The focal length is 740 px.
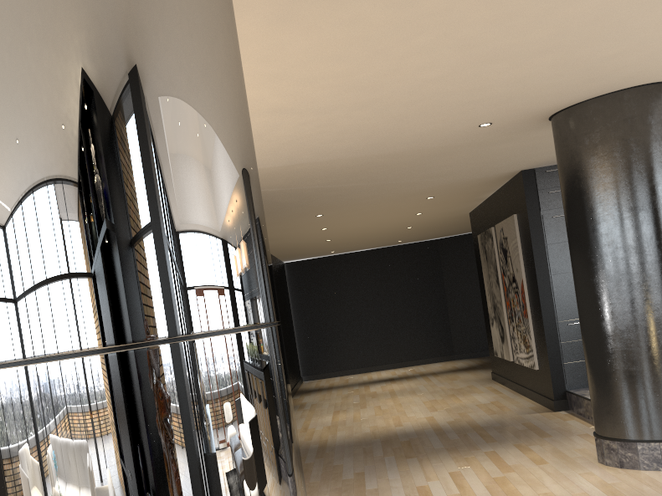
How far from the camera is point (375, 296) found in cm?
1664

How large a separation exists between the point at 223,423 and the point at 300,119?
404 cm

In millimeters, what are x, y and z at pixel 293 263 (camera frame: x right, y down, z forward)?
(-855, 364, 16755)

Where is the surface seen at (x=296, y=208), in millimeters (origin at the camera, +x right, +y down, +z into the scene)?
(-404, -452, 8721)

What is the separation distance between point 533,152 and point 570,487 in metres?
3.51

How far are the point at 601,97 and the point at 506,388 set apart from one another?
6.06 m

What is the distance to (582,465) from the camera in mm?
5759

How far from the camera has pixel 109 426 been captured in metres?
0.85

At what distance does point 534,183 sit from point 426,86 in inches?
168

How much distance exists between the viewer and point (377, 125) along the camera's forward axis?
17.5ft

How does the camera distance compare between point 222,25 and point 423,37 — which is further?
point 423,37

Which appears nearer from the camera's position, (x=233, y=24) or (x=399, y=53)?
(x=233, y=24)

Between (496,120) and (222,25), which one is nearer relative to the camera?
(222,25)

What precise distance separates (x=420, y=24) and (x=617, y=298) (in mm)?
2915

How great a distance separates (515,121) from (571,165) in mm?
554

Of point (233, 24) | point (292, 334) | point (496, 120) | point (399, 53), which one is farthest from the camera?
point (292, 334)

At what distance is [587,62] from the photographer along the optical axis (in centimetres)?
465

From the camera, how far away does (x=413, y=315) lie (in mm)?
16578

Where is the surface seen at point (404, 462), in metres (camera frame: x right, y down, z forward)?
(0.69, 1.99, 6.71)

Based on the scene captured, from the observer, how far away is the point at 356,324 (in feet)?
54.4

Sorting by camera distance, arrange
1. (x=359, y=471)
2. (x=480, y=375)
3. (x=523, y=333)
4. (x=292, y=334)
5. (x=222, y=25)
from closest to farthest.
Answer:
(x=222, y=25) → (x=359, y=471) → (x=523, y=333) → (x=480, y=375) → (x=292, y=334)

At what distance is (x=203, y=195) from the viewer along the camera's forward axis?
99 cm

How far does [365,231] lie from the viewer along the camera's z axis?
1257cm
